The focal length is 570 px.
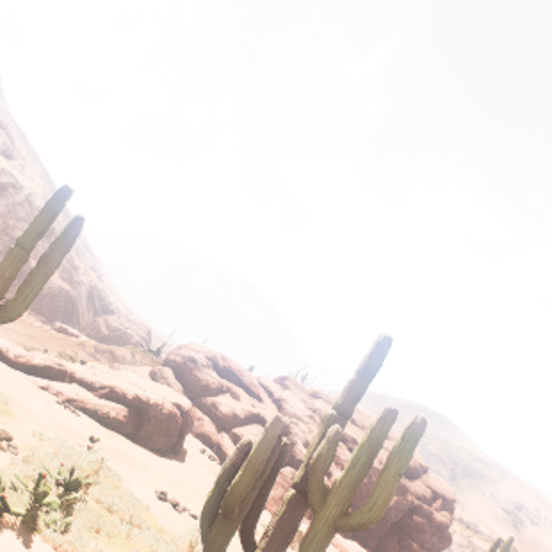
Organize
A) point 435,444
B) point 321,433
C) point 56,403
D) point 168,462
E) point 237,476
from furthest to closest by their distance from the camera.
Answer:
point 435,444, point 168,462, point 56,403, point 321,433, point 237,476

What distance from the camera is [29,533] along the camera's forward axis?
16.5 ft

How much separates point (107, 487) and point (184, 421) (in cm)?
704

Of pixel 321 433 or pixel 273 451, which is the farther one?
pixel 321 433

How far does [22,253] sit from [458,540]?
105ft

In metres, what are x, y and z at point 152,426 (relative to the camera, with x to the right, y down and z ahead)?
(-3.19, 3.87, 13.89)

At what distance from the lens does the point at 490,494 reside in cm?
6901

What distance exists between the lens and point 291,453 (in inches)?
724

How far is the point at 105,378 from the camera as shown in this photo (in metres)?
14.6

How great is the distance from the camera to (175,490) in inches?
438

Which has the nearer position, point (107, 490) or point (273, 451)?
point (273, 451)

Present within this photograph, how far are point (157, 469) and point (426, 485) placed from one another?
12.4m

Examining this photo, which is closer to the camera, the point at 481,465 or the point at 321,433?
the point at 321,433

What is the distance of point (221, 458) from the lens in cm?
1729

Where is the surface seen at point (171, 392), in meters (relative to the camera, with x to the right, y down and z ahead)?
(-3.02, 3.37, 15.69)

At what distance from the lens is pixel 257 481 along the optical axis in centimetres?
664

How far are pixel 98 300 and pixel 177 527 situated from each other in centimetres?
4914

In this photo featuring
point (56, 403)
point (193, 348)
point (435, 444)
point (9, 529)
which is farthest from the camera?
point (435, 444)

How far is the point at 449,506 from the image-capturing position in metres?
21.1

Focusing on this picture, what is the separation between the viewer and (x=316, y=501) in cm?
650

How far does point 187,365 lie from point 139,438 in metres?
6.86

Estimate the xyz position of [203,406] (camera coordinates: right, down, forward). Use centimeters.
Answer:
(-258, 463, 1930)

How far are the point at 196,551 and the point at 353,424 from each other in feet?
51.3
